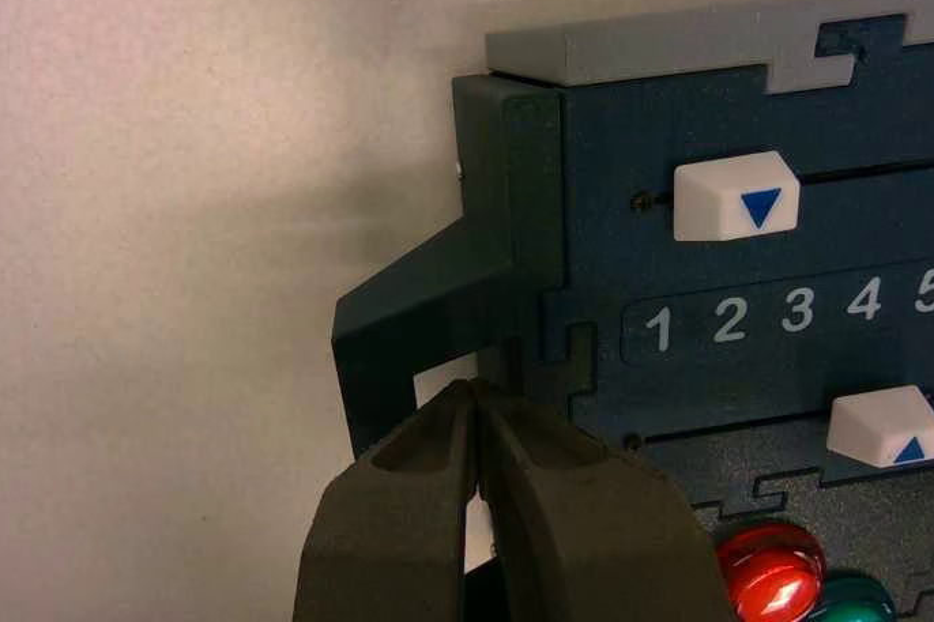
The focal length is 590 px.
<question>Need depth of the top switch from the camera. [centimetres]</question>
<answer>Around 9.0 cm</answer>
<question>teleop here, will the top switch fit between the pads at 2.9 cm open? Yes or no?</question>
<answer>Yes</answer>
